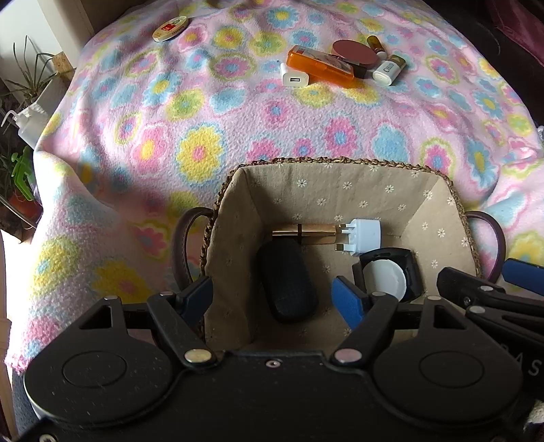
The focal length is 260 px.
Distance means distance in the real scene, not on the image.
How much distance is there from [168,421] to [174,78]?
38.3cm

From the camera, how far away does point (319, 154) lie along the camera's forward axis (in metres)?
0.254

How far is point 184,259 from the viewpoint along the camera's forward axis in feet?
0.553

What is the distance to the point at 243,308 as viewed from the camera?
22.1cm

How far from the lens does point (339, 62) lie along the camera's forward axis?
0.280m

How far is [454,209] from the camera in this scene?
0.672 ft

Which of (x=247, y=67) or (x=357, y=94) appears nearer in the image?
(x=357, y=94)

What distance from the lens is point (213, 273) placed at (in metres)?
0.191

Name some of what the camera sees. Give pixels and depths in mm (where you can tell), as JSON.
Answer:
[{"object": "black oval case", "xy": [287, 282], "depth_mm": 240}, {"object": "white spray bottle", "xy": [28, 122]}, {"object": "white plug", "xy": [364, 236], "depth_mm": 253}, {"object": "gold tube", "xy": [306, 233], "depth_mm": 278}]

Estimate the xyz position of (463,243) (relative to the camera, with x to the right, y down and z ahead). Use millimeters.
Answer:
(179, 21, 189)

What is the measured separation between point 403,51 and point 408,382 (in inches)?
19.49

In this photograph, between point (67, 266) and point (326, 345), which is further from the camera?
point (326, 345)

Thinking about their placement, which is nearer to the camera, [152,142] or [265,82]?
[152,142]

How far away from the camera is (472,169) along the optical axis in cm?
22.8

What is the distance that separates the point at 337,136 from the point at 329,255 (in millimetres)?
130

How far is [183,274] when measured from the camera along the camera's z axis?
168 mm

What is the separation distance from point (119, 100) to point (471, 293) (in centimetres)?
43.5

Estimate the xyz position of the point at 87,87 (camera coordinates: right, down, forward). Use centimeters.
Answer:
(-31.0, -22.3, 29.9)
